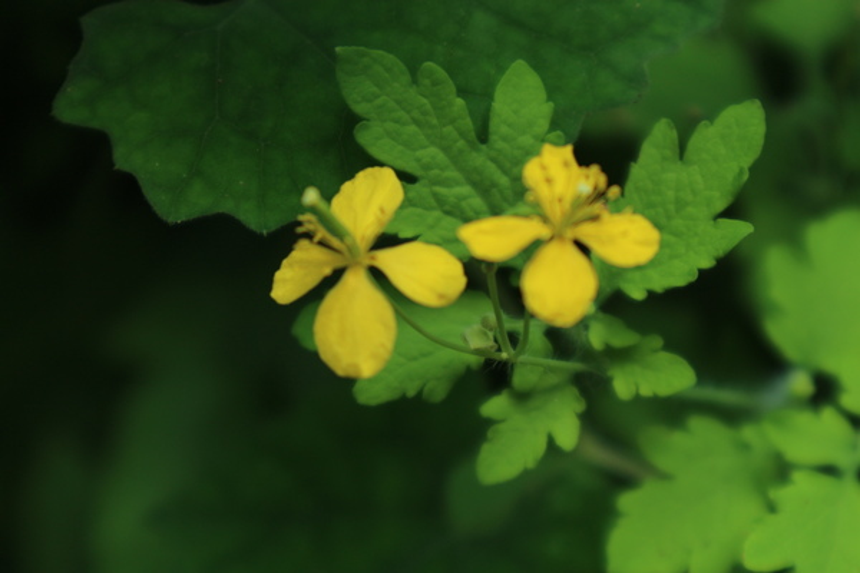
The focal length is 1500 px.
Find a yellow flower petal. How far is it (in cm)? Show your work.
Location: (354, 327)
Edge pixels: (354, 265), (356, 377)
Size in pixels = √((356 − 354)² + (377 − 265)²) = 112 px
True size ≈ 1.1 cm
Depth = focal length × true size / size in pixels = 1500 × 1.1 / 112 = 14.7 cm
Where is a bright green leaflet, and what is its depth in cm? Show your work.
Location: (443, 139)
Edge pixels: (337, 68), (523, 191)
Size in pixels = √((523 − 337)² + (191 − 68)²) = 223 px
True size ≈ 2.4 cm
Depth = focal length × true size / size in pixels = 1500 × 2.4 / 223 = 16.1 cm
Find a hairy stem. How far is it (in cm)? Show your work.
Location: (442, 340)
Edge pixels: (389, 301), (502, 360)
Size in pixels = √((502 − 389)² + (360 − 301)²) = 127 px
True size ≈ 1.3 cm
Depth = focal length × true size / size in pixels = 1500 × 1.3 / 127 = 15.4 cm
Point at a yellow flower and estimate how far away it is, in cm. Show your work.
Location: (356, 292)
Edge pixels: (357, 377), (370, 168)
Size in pixels = √((370 − 357)² + (377 − 168)²) = 209 px
True size ≈ 2.0 cm
Depth = focal length × true size / size in pixels = 1500 × 2.0 / 209 = 14.4 cm
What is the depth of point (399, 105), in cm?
16.0
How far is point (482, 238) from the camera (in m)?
0.14
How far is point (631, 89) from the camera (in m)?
0.18
